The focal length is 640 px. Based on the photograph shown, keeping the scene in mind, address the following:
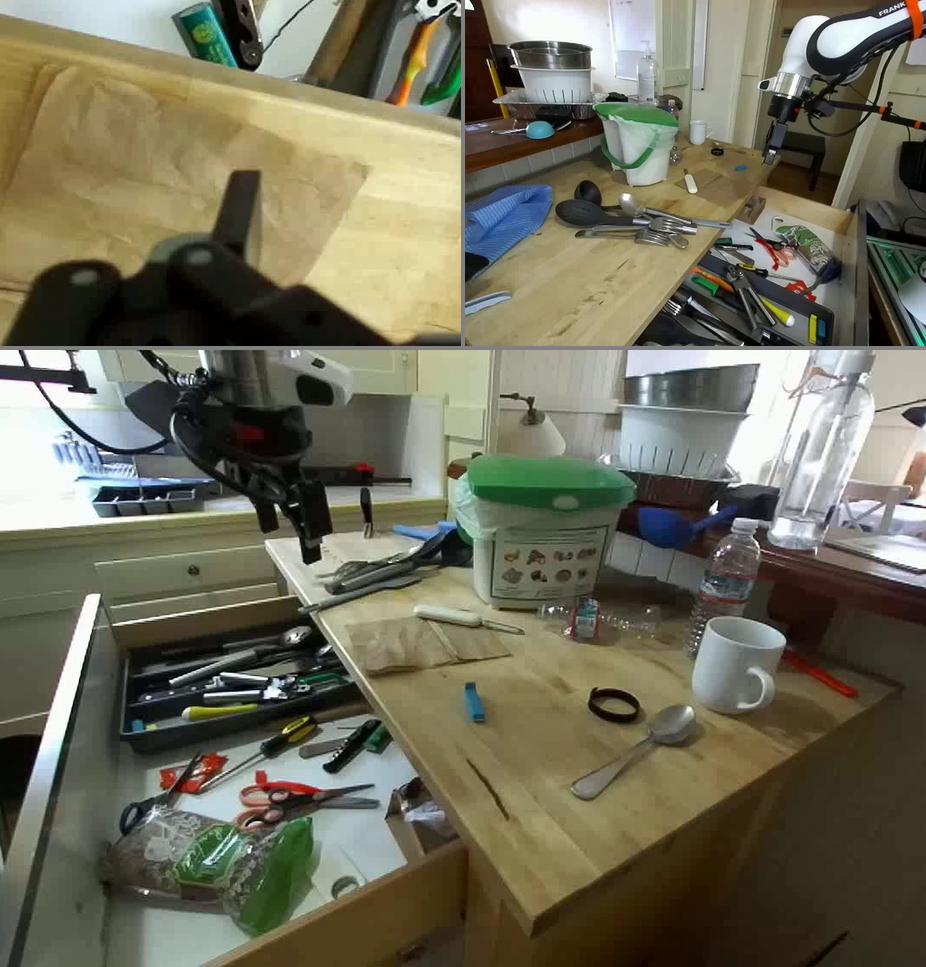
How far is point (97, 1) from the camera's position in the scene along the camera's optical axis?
0.464 metres

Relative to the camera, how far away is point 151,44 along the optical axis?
48.5cm

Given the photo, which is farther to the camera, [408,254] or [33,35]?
[408,254]

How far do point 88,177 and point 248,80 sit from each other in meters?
0.088

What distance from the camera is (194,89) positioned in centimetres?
29.7

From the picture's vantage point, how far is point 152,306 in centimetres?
11.5

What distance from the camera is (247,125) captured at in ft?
1.016

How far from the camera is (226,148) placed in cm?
31.5

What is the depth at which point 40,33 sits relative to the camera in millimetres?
287

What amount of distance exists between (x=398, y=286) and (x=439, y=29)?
0.728ft

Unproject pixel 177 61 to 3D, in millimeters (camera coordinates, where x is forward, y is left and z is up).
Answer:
(306, 25, 53)

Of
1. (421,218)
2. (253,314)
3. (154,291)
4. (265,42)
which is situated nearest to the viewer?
(253,314)

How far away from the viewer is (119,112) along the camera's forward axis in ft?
0.967

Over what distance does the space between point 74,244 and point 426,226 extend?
0.191 meters

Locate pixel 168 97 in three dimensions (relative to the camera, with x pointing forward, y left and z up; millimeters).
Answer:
(298, 28, 35)

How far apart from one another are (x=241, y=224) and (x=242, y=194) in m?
0.013

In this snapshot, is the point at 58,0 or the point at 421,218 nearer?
the point at 421,218

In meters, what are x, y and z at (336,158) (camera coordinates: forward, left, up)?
(0.326, -0.054, 0.008)

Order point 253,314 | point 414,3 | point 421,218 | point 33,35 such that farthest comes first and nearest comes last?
point 414,3 → point 421,218 → point 33,35 → point 253,314

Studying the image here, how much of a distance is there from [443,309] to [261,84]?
19.9 cm

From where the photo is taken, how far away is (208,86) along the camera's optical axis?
11.74 inches

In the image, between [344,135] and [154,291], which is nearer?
[154,291]

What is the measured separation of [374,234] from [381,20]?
0.589 feet
